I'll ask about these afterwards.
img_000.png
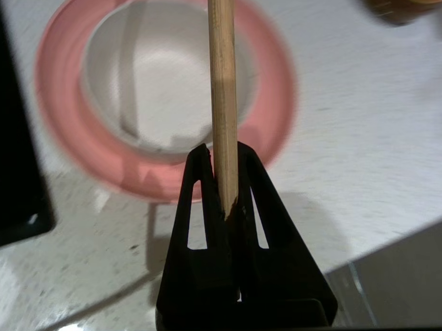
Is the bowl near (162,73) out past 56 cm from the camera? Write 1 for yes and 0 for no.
0

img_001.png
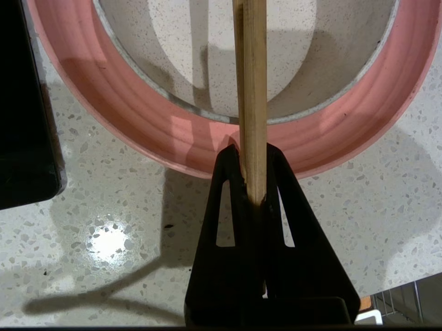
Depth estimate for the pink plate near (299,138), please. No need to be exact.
16 cm from the camera.

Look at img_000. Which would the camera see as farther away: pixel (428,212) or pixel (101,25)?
It's pixel (428,212).

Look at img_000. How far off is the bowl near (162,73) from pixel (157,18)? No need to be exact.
About 4 cm apart.

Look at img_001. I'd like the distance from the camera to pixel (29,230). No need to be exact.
Somewhere near 15 cm.

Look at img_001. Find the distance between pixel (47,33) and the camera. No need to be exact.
13 cm or so.

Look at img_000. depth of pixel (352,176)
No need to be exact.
Around 28 cm.

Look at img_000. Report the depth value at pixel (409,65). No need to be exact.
I'd say 33 cm.

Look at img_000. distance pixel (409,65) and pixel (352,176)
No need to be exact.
Roughly 15 cm in a straight line.

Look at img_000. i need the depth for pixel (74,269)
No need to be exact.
Its depth is about 21 cm.

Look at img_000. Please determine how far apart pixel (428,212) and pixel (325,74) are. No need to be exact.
My estimate is 15 cm.

